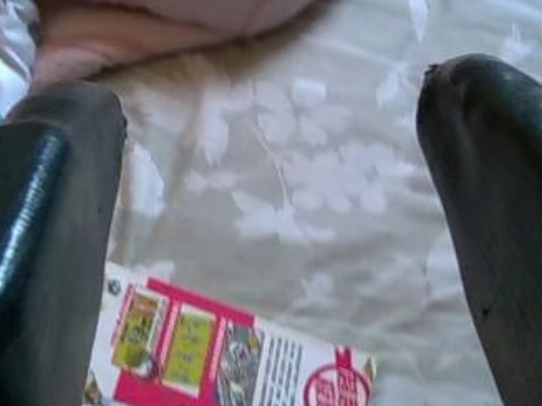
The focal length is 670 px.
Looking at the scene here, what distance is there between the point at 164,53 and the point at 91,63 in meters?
0.059

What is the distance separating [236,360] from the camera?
1.285ft

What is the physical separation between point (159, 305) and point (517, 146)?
0.354 metres

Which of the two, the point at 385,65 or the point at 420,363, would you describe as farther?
the point at 385,65

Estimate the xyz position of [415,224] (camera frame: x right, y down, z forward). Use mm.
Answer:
(98, 15, 456)

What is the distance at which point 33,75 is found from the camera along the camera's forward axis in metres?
0.487

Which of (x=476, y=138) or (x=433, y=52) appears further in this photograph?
(x=433, y=52)

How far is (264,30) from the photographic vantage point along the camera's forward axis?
1.767ft

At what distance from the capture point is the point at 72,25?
50.5 centimetres

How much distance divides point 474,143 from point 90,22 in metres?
0.478

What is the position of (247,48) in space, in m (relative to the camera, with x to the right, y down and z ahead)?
(-0.020, -0.126, 0.538)

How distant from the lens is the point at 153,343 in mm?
390

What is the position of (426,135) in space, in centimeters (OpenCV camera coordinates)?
(2.3, -1.0, 9.9)

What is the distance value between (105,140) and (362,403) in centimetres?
33.0

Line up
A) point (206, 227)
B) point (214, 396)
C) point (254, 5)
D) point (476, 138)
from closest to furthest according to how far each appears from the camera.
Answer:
1. point (476, 138)
2. point (214, 396)
3. point (206, 227)
4. point (254, 5)

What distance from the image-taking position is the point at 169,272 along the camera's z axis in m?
0.424

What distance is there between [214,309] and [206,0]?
24.5 cm

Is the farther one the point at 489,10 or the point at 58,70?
the point at 489,10

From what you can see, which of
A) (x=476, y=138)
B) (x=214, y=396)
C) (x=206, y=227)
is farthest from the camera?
(x=206, y=227)

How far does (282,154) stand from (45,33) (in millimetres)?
205

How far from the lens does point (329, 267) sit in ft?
1.421

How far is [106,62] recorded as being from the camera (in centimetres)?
50.5

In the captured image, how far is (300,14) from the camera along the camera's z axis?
1.856ft
